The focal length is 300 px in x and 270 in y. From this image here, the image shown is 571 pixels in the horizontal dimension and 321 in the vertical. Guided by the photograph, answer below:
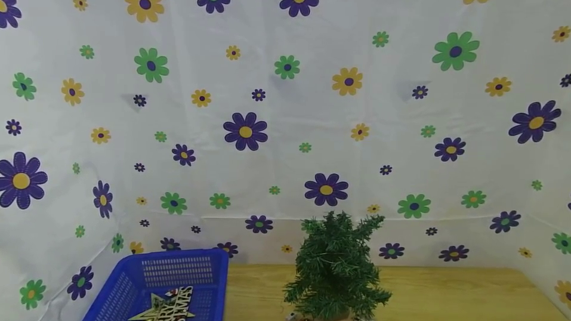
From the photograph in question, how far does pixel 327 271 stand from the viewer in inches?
22.02

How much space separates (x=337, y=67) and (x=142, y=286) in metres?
0.733

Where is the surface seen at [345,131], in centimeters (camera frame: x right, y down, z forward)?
(12.5, -6.6, 64.7)

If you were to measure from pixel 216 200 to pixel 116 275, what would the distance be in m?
0.297

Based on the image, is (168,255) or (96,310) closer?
(96,310)

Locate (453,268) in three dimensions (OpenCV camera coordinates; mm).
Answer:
(430, 309, 791)

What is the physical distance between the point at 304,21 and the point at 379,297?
57.2cm

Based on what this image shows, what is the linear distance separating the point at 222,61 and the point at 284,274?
1.952ft

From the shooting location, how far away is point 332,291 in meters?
0.562

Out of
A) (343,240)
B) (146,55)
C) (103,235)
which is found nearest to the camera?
(343,240)

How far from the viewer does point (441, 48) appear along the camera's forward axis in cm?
58.6

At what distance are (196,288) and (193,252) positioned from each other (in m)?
0.103

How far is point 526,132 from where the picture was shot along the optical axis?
2.087 feet

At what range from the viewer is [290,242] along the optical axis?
0.791 m

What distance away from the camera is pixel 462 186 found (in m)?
0.700

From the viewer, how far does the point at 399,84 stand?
0.614 meters

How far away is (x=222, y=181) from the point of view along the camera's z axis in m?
0.721

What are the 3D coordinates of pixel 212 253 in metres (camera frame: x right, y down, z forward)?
(-0.183, 0.260, 0.745)

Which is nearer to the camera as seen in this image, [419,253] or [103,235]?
[103,235]

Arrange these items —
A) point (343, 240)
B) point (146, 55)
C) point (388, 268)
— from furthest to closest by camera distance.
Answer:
1. point (388, 268)
2. point (146, 55)
3. point (343, 240)

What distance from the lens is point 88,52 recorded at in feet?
2.014

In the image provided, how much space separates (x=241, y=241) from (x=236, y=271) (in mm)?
95
